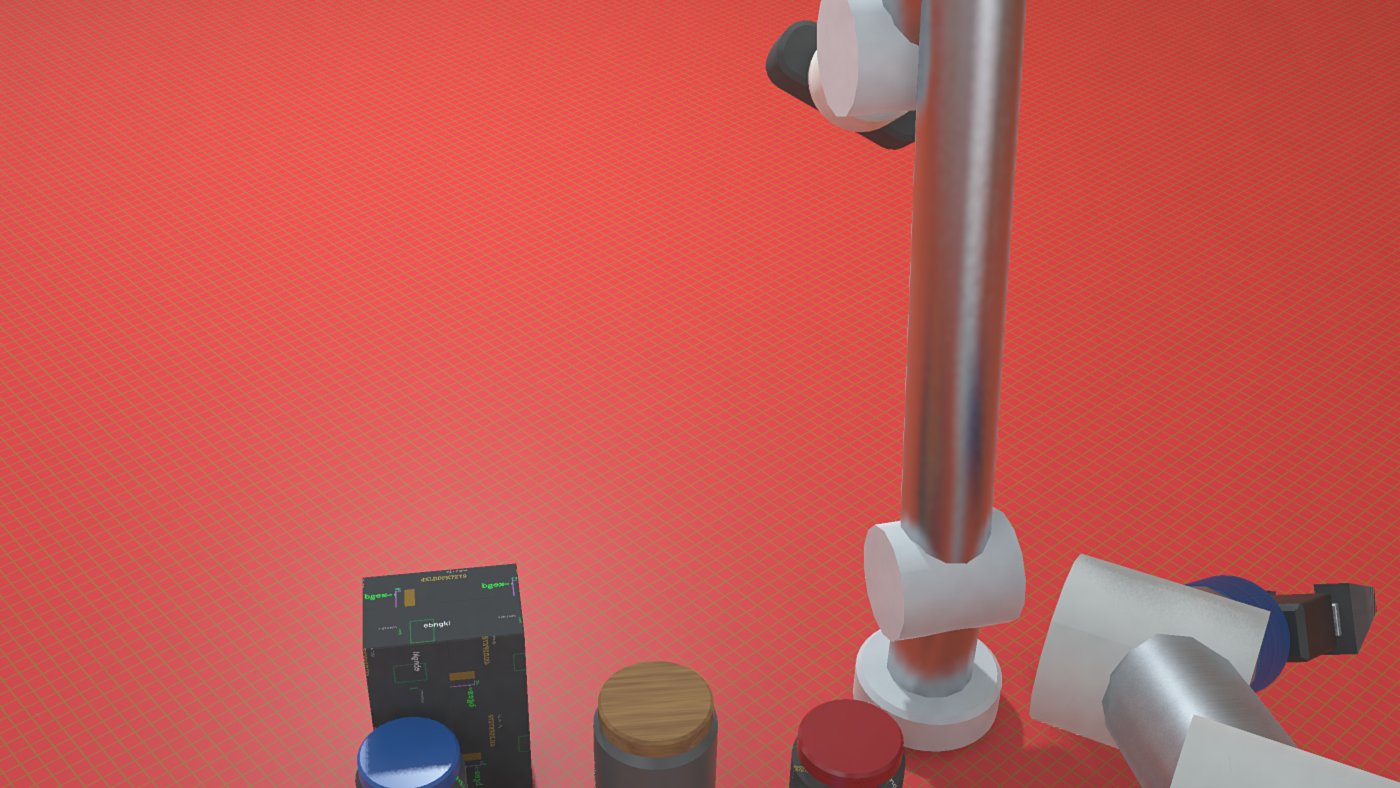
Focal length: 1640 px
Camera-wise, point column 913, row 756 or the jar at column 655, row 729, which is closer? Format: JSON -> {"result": "jar at column 655, row 729"}
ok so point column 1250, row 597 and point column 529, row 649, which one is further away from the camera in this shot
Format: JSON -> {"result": "point column 529, row 649"}
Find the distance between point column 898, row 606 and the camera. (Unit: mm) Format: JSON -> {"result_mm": 1102}
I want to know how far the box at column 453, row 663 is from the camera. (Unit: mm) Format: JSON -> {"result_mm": 1032}
